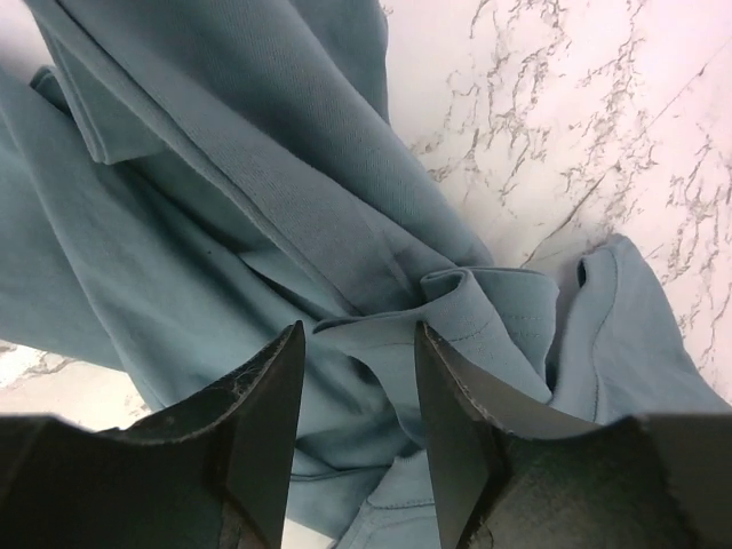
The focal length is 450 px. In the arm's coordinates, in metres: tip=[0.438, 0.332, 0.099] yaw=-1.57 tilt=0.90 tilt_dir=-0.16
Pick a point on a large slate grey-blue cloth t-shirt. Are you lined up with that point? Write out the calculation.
Large slate grey-blue cloth t-shirt: pixel (176, 240)
Where the gripper would land if it went straight down: (353, 335)
Offset right in the image ≈ -0.070 m
Offset up in the image ≈ 0.037 m
Image right, in the arm's axes = (cos(yaw), sin(yaw)) = (cos(-1.57), sin(-1.57)) = (0.001, -1.000)
Image up, in the arm's axes = (-sin(yaw), cos(yaw)) = (1.000, 0.001)
Move = offset right * image right + offset up * image up = -0.070 * (0.001, -1.000) + 0.037 * (1.000, 0.001) = (0.037, 0.070) m
New position = tip + move = (0.438, 0.332) + (0.037, 0.070) = (0.475, 0.402) m
Distance to move = sqrt(0.037^2 + 0.070^2) = 0.079 m
Lined up (within 0.02 m)? 0.079 >= 0.02, so no
